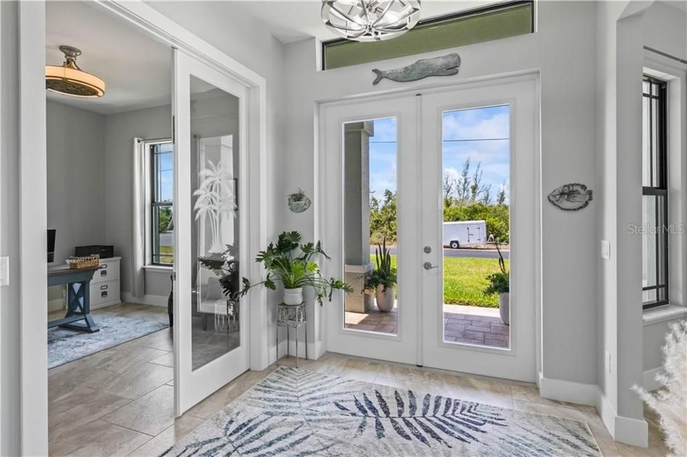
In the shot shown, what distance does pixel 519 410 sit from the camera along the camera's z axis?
7.77ft

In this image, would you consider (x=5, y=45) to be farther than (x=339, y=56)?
No

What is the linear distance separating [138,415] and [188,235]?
1.23 meters

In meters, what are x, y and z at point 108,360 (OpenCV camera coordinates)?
(-2.17, 1.22, 3.29)

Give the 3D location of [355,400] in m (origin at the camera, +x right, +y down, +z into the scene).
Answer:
(0.08, 1.21, 2.50)

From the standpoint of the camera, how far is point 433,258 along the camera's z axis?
117 inches

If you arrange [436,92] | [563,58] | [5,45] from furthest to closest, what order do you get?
[436,92] → [563,58] → [5,45]

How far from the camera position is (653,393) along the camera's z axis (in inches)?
101

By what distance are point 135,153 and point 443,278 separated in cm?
483

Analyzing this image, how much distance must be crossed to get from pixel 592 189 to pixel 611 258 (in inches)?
21.2

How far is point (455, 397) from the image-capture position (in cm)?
253

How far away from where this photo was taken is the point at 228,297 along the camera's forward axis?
2814 millimetres

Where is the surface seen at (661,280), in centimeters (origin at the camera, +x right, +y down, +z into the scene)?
(248, 41, 279)

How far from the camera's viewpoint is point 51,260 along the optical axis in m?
4.77

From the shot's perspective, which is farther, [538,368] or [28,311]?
[538,368]

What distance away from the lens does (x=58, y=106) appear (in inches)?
197

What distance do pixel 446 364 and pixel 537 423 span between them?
83 centimetres

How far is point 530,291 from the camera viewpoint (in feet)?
8.97

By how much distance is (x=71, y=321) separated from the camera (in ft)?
13.2

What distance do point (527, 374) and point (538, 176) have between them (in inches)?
59.7

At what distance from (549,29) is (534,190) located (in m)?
1.12

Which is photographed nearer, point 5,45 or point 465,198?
point 5,45

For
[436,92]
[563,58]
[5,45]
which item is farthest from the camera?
[436,92]
